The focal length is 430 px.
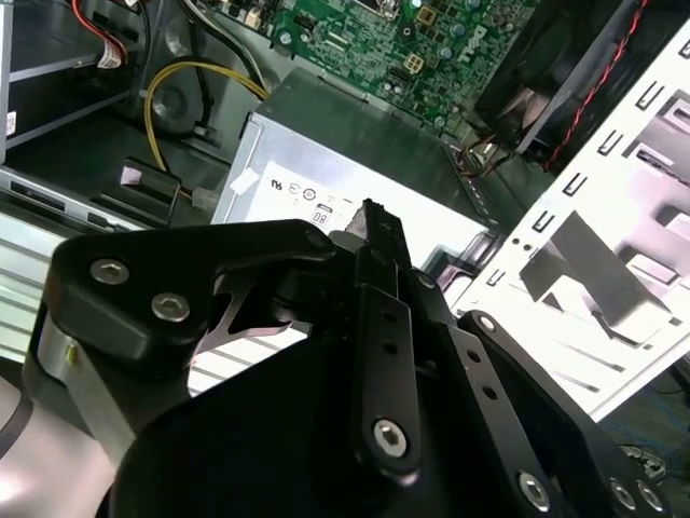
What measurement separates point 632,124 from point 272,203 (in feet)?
0.55

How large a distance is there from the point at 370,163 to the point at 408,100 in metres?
0.14

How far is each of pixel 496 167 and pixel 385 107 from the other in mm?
110

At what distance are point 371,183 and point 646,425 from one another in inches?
82.12

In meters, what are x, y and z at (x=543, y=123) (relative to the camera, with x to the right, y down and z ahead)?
(0.091, -0.060, 0.193)

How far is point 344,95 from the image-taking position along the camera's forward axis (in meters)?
0.33

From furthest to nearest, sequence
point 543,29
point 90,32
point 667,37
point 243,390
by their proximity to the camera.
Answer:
point 90,32, point 543,29, point 667,37, point 243,390

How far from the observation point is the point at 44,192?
21.4 cm

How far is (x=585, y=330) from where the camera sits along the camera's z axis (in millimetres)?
459

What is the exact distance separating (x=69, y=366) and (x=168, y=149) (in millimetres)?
305

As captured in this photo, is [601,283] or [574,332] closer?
[601,283]

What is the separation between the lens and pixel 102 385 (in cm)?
6.7

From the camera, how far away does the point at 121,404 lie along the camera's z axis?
0.07 meters

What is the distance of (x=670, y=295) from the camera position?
43.0 cm

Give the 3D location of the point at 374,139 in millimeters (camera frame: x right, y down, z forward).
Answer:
(19, -71, 259)

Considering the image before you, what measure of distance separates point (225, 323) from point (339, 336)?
3.0 centimetres

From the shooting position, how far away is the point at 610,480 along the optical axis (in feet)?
0.25

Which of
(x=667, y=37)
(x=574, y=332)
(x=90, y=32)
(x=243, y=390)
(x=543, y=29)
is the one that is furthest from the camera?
(x=574, y=332)

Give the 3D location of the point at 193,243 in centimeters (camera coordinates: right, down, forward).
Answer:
(-3.3, -0.3, 9.3)

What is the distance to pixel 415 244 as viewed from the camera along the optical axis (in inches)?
9.07

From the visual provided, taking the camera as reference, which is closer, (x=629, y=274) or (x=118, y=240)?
(x=118, y=240)

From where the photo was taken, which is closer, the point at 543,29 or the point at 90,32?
the point at 543,29

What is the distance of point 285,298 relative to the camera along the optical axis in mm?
111
